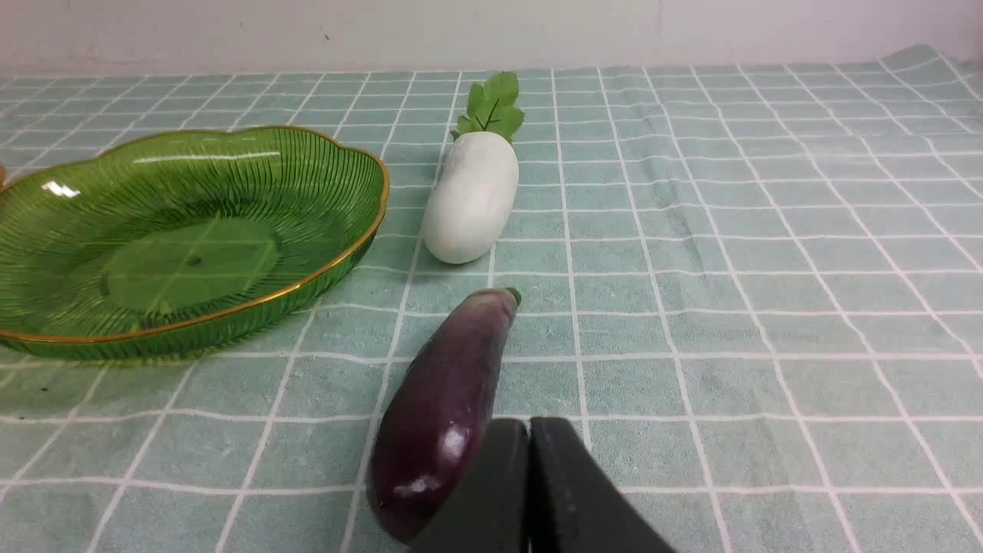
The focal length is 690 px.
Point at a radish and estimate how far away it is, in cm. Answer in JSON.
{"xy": [472, 197], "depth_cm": 40.6}
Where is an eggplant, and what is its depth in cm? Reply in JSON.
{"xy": [438, 413], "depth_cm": 26.5}
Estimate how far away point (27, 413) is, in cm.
33.0
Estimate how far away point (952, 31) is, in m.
0.703
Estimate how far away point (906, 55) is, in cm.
71.6
